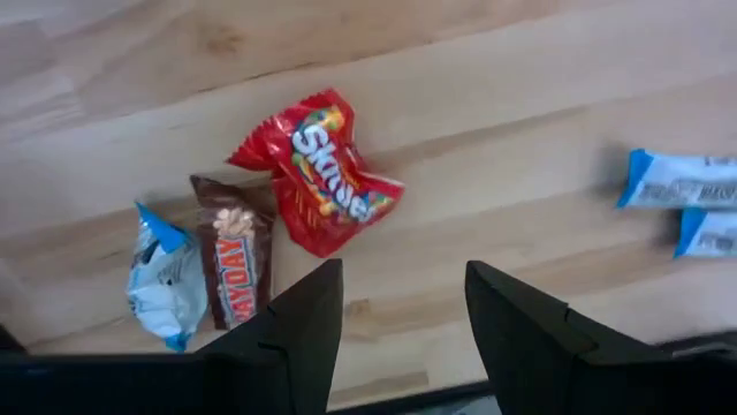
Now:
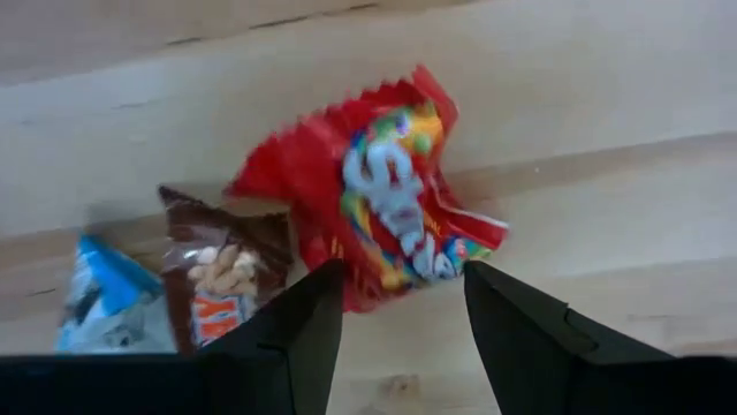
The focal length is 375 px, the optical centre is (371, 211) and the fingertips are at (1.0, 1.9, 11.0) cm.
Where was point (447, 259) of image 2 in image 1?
[362, 201]
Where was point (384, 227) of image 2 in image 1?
[317, 173]
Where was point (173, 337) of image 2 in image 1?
[203, 270]
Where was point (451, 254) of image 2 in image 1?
[366, 199]
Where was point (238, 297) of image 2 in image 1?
[244, 239]
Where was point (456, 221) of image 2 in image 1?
[368, 180]
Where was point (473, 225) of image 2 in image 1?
[380, 183]
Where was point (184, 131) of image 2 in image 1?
[205, 140]
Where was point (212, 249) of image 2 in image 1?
[226, 210]
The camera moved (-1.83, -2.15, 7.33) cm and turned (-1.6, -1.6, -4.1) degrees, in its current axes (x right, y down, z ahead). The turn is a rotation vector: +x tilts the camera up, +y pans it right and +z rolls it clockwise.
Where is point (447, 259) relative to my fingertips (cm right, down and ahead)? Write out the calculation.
Match in image 1: (362, 201)
Lens distortion: small
Without the rotation = (362, 201) rotated by (1.6, 1.6, 4.1) degrees = (374, 190)
Shift in x = 374 − 447 = -73 px
Pixels from centre = 374 − 371 = 3 px
Depth = (focal length × move right − pixels from centre × move ahead) ÷ shift = (375 × (-1.83) − 3 × 7.33) ÷ (-73) = (-686.25 − 21.99) ÷ (-73) = -708.24 ÷ (-73) = 9.7 cm
Right of the camera = (x − centre x) × depth ÷ focal length = (447 − 371) × 9.7 ÷ 375 = 2.0 cm
Down from the camera = (y − centre y) × depth ÷ focal length = (259 − 211) × 9.7 ÷ 375 = 1.2 cm
Offset = (right, down, depth) − fingertips = (2.0, 1.2, 9.7) − (1.0, 1.9, 11.0) = (1.0, -0.7, -1.3) cm
Between the fingers? maybe
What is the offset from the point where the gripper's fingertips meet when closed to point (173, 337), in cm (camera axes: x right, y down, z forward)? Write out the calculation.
Match in image 1: (203, 270)
Lens distortion: small
Without the rotation = (203, 270) rotated by (1.6, 1.6, 4.1) degrees = (213, 247)
Shift in y = 247 − 337 = -90 px
Pixels from centre = 247 − 211 = 36 px
Depth = (focal length × move down − pixels from centre × move ahead) ÷ shift = (375 × (-2.15) − 36 × 7.33) ÷ (-90) = (-806.25 − 263.88) ÷ (-90) = -1070.13 ÷ (-90) = 11.9 cm
Right of the camera = (x − centre x) × depth ÷ focal length = (173 − 371) × 11.9 ÷ 375 = -6.3 cm
Down from the camera = (y − centre y) × depth ÷ focal length = (337 − 211) × 11.9 ÷ 375 = 4.0 cm
Offset = (right, down, depth) − fingertips = (-6.3, 4.0, 11.9) − (1.0, 1.9, 11.0) = (-7.3, 2.1, 0.9) cm
Between the fingers? no
